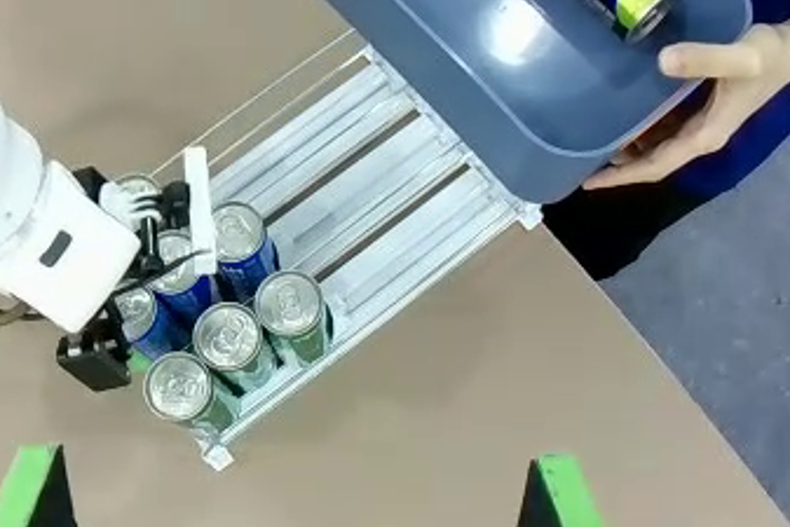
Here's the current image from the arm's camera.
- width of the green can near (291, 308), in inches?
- 1.9 inches
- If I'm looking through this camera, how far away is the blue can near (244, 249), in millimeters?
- 644 millimeters
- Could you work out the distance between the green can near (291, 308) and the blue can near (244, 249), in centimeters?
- 5.8 centimeters
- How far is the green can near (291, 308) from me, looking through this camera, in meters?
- 0.629 meters
